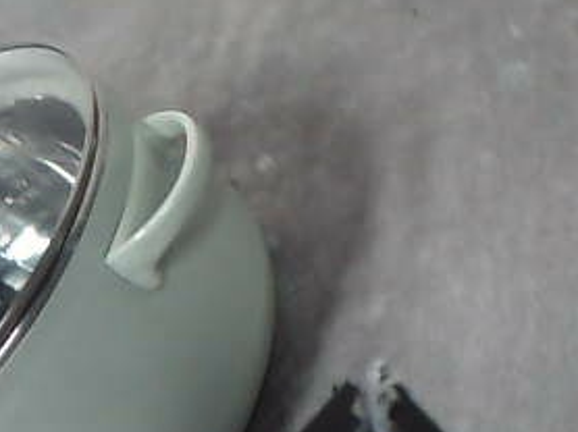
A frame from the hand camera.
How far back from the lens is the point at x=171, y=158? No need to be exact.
39 centimeters

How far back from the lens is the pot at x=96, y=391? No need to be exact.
35 centimeters

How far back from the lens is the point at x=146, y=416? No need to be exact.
37 centimeters

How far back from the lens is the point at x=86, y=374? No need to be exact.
35 centimeters

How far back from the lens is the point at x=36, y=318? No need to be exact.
34 centimeters

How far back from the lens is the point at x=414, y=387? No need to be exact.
39 centimeters

